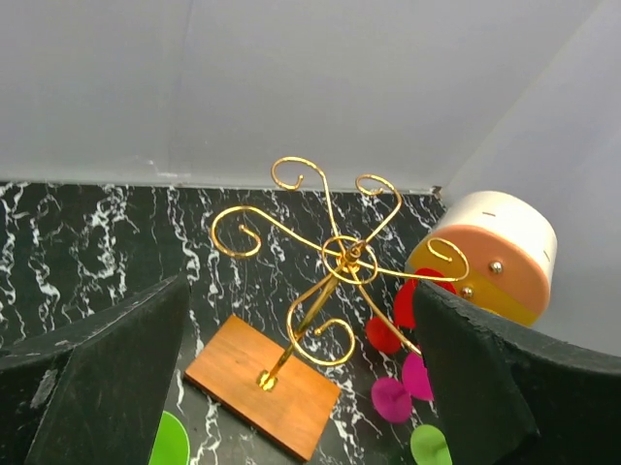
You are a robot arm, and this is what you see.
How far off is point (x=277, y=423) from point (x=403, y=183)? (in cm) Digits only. 75
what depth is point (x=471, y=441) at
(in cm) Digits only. 9
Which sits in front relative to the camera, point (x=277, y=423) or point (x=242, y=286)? point (x=277, y=423)
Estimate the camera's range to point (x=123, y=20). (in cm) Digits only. 56
